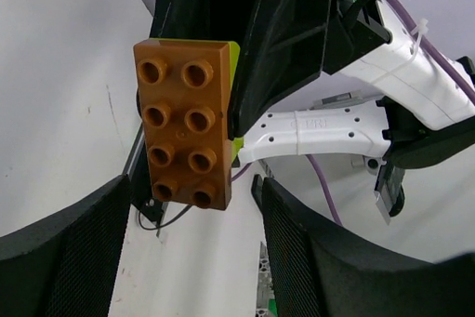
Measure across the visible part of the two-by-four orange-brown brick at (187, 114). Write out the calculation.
True size ≈ 6.1 cm
Endpoints: (183, 40), (192, 204)
Size in pixels = √((192 - 183)² + (204 - 40)²) = 164 px
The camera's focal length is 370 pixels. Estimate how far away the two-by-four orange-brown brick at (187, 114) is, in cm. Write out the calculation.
Depth = focal length × true size / size in pixels = 370 × 6.1 / 164 = 13.8 cm
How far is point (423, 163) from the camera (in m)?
0.459
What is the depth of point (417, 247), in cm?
124.5
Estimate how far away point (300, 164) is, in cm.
114.5
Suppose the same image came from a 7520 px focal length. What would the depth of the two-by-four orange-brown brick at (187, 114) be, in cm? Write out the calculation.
Depth = focal length × true size / size in pixels = 7520 × 6.1 / 164 = 279.7 cm
